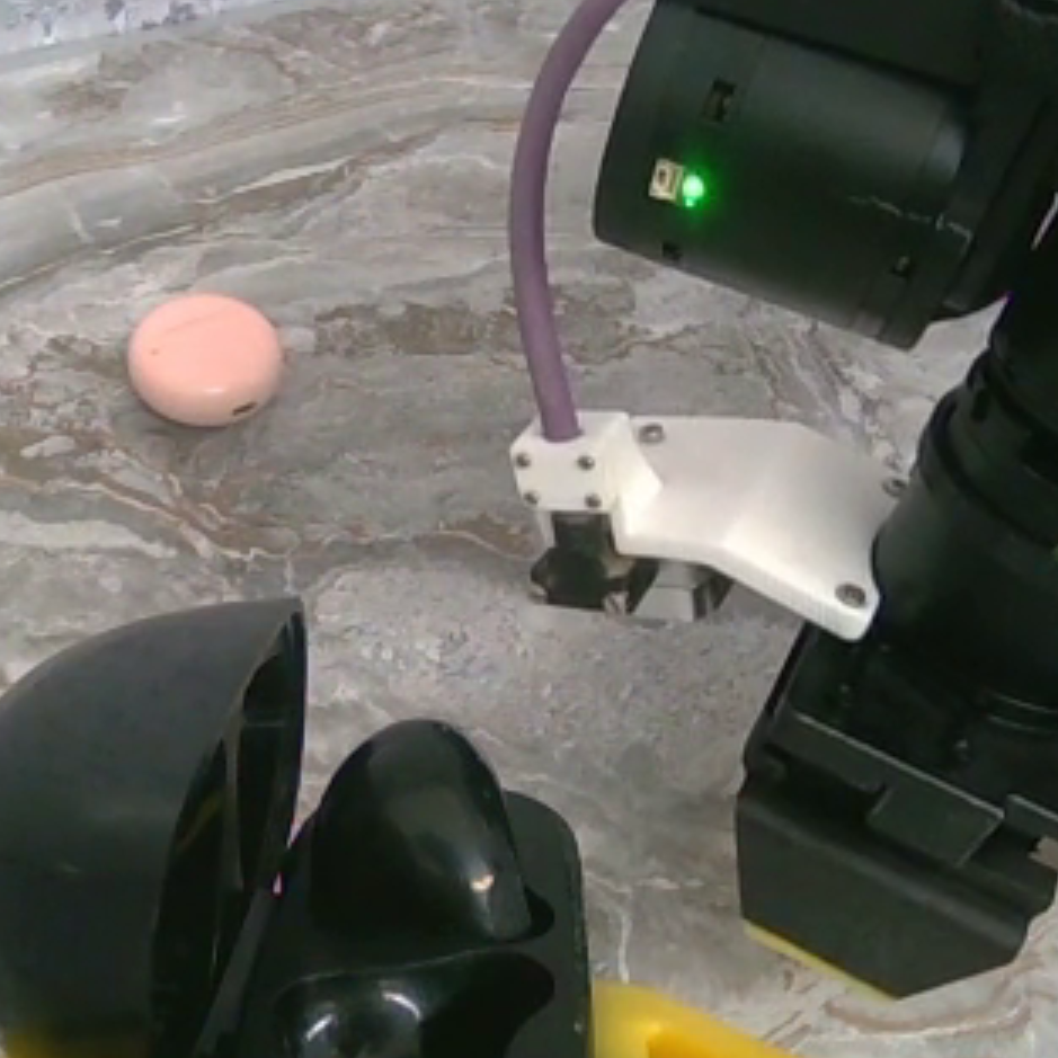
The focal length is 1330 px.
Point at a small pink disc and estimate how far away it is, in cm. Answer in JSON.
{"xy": [204, 356], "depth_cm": 41.7}
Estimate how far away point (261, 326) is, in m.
0.429
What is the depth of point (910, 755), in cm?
23.9
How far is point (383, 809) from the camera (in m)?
0.080
